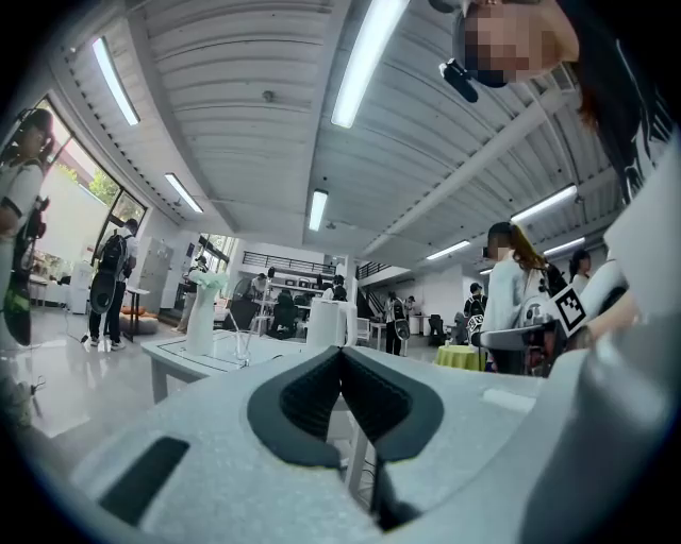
Q: Say the depth of the kettle at column 329, row 323.
A: 218 centimeters
B: 86 centimeters
C: 137 centimeters
D: 54 centimeters
A: D
Q: Which object lies further away from the lens, the spot at pixel column 452, row 363 or the spot at pixel column 265, row 235?
A: the spot at pixel column 452, row 363
B: the spot at pixel column 265, row 235
A: B
Q: How far apart, point to point, are the kettle at column 329, row 323 and the spot at pixel column 344, row 165?
A: 404 centimeters
B: 227 centimeters
A: B
Q: distance from camera to the spot at pixel column 215, row 360?
A: 20 centimeters
B: 10 centimeters
C: 41 centimeters
A: C
Q: how far away is the spot at pixel column 246, row 143 from the camera in this shot
A: 301 centimeters
B: 166 centimeters
C: 92 centimeters
A: B
